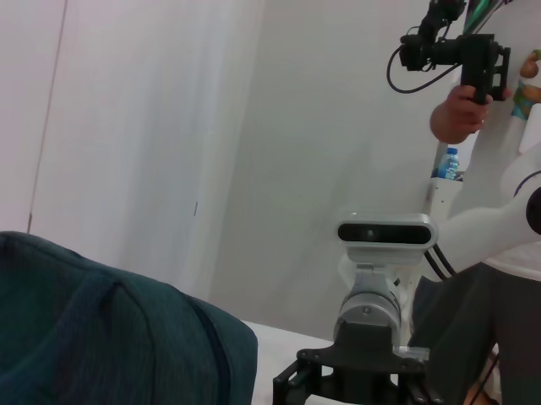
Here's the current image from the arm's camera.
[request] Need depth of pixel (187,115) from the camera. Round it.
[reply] 1.2 m
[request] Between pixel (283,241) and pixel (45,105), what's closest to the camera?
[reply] pixel (45,105)
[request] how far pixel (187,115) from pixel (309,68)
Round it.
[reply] 0.7 m
